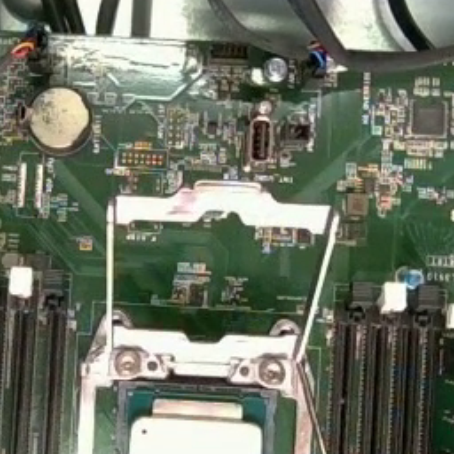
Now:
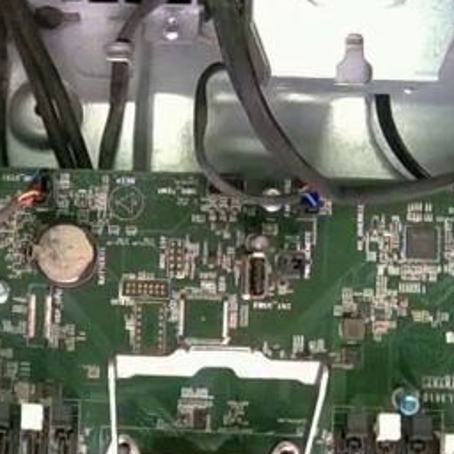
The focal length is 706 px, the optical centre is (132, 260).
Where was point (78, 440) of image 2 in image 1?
[69, 314]
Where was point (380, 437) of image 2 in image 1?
[385, 308]
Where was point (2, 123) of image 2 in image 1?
out of view
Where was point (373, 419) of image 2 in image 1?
[377, 290]
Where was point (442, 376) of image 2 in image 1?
[447, 255]
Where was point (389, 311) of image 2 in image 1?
[394, 187]
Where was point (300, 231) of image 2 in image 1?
[305, 101]
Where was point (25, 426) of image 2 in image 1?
[14, 292]
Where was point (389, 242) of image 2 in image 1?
[395, 116]
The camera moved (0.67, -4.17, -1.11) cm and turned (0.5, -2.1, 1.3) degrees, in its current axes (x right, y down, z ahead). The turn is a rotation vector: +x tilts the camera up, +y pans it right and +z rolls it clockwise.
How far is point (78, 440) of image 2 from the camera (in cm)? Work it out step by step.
Same point in image 1: (69, 314)
Lens distortion: small
With the camera's turn undone = (69, 314) rotated by (-0.5, 2.1, -1.3) degrees = (96, 321)
Shift in y = 321 - 440 = -119 px
Pixels from centre = 321 - 260 = 61 px
Depth = (focal length × move down - pixels from centre × move ahead) / shift = (706 × (-4.17) - 61 × (-1.11)) / (-119) = (-2944.02 - (-67.71)) / (-119) = -2876.31 / (-119) = 24.2 cm
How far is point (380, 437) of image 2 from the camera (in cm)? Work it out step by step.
Same point in image 1: (385, 308)
Lens distortion: small
With the camera's turn undone = (385, 308) rotated by (-0.5, 2.1, -1.3) degrees = (416, 309)
Shift in y = 309 - 437 = -128 px
Pixels from centre = 309 - 260 = 49 px
Depth = (focal length × move down - pixels from centre × move ahead) / shift = (706 × (-4.17) - 49 × (-1.11)) / (-128) = (-2944.02 - (-54.39)) / (-128) = -2889.63 / (-128) = 22.6 cm
